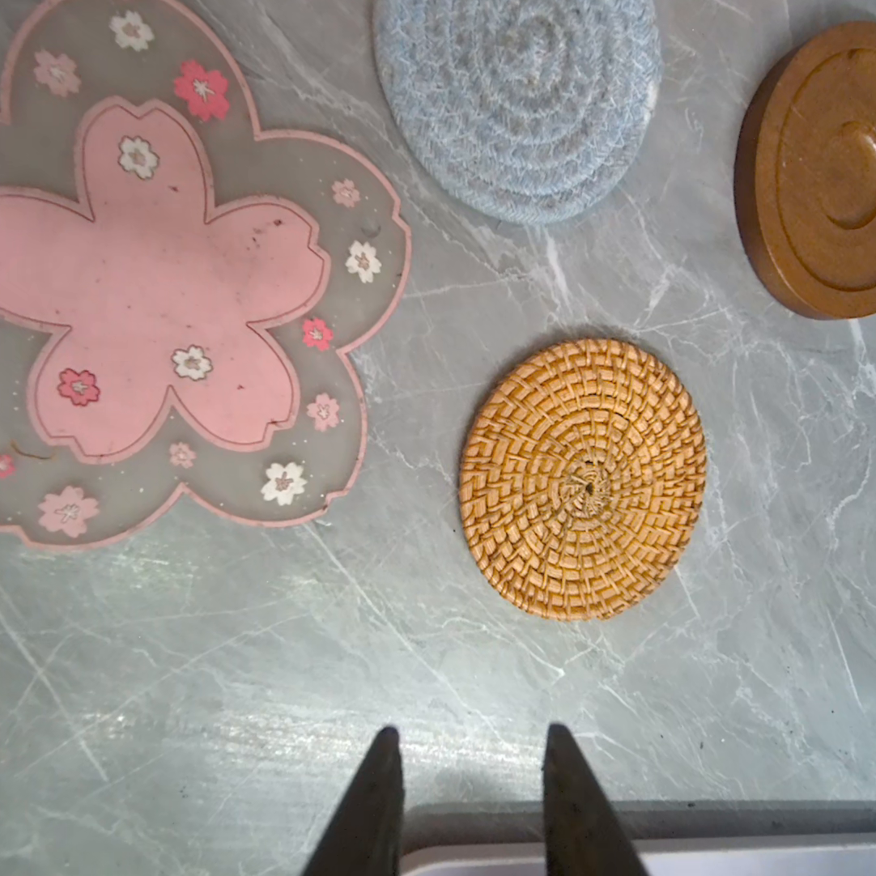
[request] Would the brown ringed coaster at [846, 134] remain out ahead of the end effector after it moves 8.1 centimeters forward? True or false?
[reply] true
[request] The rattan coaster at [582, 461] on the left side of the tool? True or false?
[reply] false
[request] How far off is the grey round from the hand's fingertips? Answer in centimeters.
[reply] about 19 centimeters
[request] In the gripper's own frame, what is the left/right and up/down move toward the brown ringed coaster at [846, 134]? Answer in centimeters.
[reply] right 15 centimeters, up 10 centimeters
